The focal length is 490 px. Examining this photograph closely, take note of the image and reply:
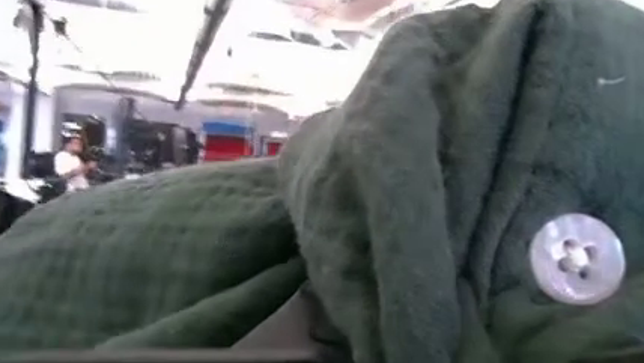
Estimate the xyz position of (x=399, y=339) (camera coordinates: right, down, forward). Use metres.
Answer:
(0.011, 0.021, 0.066)

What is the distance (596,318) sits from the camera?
0.203ft

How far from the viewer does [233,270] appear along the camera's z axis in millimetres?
100

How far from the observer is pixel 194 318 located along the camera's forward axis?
90mm

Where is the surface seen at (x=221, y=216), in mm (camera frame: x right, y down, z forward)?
(-21, 7, 105)

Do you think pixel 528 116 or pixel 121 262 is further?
pixel 121 262

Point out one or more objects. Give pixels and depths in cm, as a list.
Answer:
- green garment [390, 324]: 6.7 cm
- white button [574, 259]: 7.0 cm

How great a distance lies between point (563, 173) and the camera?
0.072 meters

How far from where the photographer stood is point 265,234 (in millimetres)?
100

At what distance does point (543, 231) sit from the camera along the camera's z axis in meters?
0.072

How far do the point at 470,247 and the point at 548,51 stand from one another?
33 mm

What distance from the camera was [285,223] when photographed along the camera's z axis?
99 millimetres

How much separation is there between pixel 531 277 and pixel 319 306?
0.032m

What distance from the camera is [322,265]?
0.078 m

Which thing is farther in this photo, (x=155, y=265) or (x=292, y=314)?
(x=155, y=265)

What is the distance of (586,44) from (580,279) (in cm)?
3.7

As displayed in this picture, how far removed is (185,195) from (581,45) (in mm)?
86

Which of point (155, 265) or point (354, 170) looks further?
point (155, 265)
